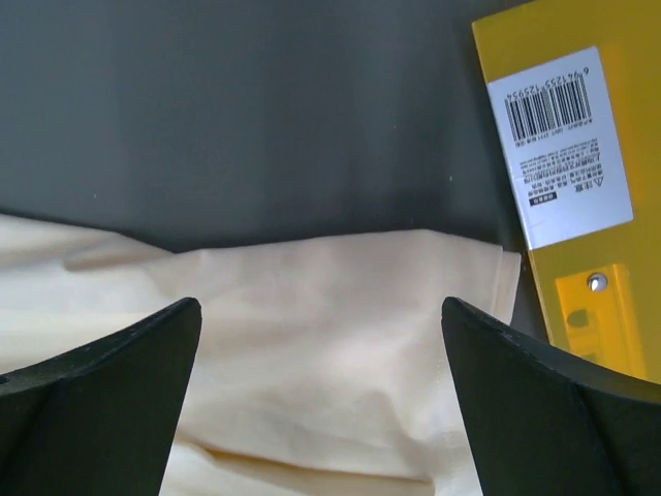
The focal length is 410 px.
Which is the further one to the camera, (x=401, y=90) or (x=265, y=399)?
(x=265, y=399)

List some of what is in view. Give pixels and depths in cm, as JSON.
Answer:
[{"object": "cloth", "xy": [331, 341], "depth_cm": 21.0}]

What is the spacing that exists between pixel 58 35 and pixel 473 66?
0.630 ft

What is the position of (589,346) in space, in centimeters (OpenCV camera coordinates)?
(11.8, 4.3, 18.2)

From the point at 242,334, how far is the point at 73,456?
13.8 centimetres

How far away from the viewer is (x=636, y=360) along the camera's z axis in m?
0.181

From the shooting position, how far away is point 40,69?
7.58 inches

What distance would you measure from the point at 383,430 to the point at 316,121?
6.45 inches

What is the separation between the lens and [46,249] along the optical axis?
0.699ft

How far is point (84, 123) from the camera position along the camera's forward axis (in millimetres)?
197

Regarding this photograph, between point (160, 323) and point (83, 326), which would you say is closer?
point (160, 323)

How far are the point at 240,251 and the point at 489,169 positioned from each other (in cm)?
12.5

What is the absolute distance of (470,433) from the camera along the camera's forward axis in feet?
0.395

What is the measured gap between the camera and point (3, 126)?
201mm

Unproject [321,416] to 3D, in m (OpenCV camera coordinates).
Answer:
(-0.005, 0.090, 0.220)

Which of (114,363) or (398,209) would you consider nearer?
(114,363)

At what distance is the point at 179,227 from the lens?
0.204 metres

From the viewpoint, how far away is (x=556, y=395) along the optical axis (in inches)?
2.97
